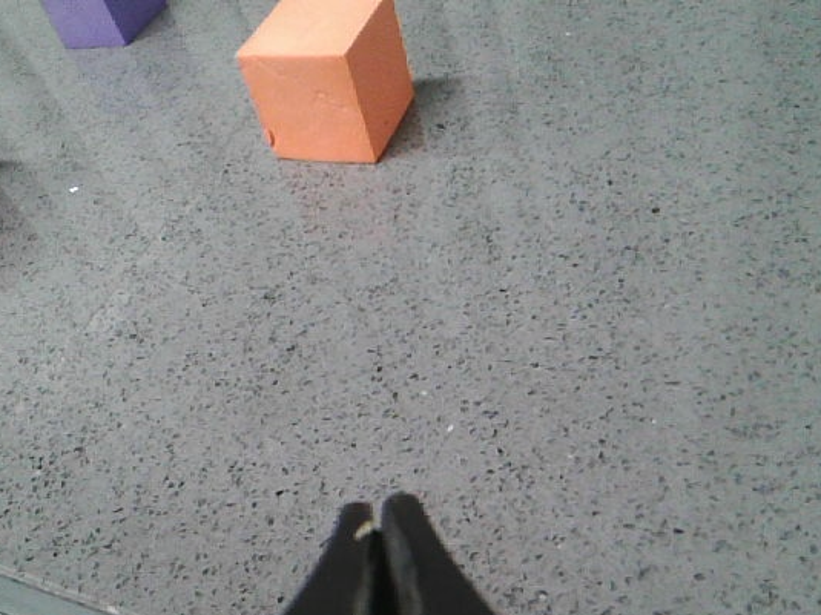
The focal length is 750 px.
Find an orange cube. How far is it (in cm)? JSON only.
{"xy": [326, 69], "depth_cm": 34.1}
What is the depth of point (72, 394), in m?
0.318
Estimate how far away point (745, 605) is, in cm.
19.6
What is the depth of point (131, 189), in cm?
41.5
